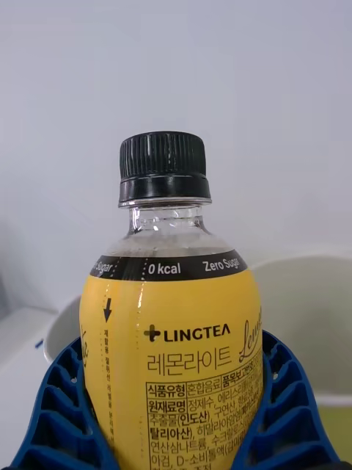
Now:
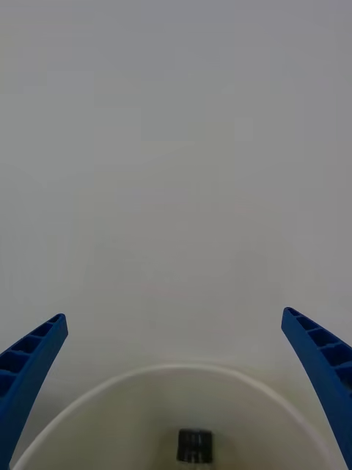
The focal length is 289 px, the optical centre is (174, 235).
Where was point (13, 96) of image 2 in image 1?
[177, 81]
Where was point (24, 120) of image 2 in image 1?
[185, 97]
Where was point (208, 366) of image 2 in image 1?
[329, 258]
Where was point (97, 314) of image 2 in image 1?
[243, 227]
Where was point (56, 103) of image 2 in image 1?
[207, 80]
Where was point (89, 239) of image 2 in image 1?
[236, 175]
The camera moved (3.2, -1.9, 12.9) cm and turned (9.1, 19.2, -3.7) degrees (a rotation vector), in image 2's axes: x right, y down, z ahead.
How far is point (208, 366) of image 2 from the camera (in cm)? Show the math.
In image 1: (329, 258)
Lens distortion: small
With the camera's turn undone = (329, 258) rotated by (-9.1, -19.2, 3.7) degrees = (219, 307)
Disparity in y = 307 - 366 = -59 px
Pixels from centre = 307 - 235 = 72 px
Depth = (focal length * move down - pixels from centre * move ahead) / disparity = (289 * (-1.9) - 72 * 12.9) / (-59) = (-549.1 - 928.8) / (-59) = -1477.9 / (-59) = 25.0 cm
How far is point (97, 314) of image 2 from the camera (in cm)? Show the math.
In image 1: (243, 227)
Lens distortion: small
With the camera's turn undone = (243, 227) rotated by (-9.1, -19.2, 3.7) degrees = (144, 274)
Disparity in x = 144 - 97 = 47 px
Pixels from centre = 144 - 174 = -30 px
Depth = (focal length * move right - pixels from centre * move ahead) / disparity = (289 * 3.2 - (-30) * 12.9) / 47 = (924.8 - (-387)) / 47 = 1311.8 / 47 = 27.9 cm
